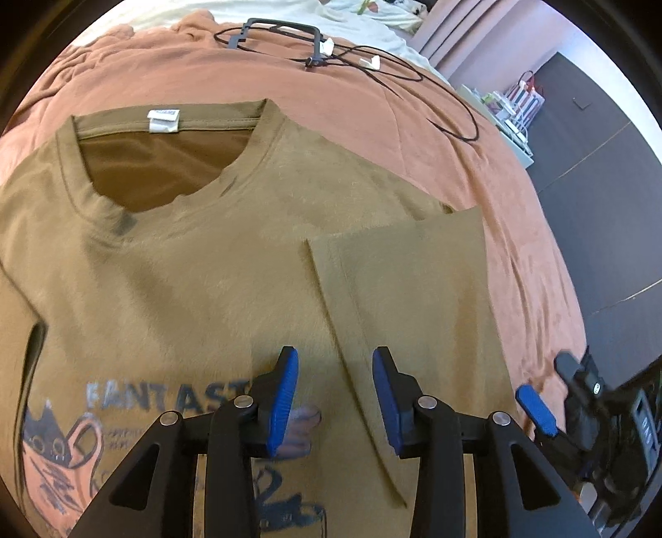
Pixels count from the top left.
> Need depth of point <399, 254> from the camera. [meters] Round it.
0.18 m
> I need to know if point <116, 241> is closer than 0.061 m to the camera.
No
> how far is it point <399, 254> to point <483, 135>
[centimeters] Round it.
32 cm
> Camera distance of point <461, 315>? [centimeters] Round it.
18 cm
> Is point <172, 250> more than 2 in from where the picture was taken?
Yes
